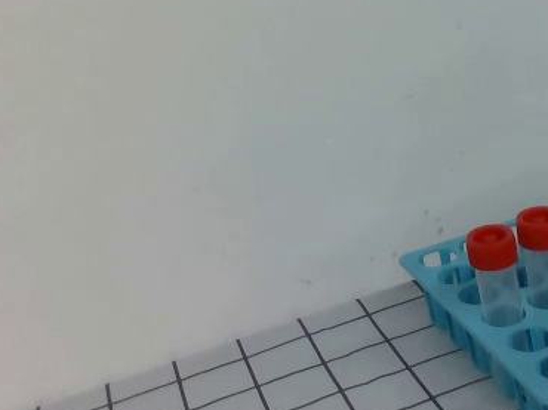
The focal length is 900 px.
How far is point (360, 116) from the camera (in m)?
0.638
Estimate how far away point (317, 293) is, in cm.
66.0
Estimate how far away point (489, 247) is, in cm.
50.1
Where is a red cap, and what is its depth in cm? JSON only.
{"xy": [490, 244], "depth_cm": 49.9}
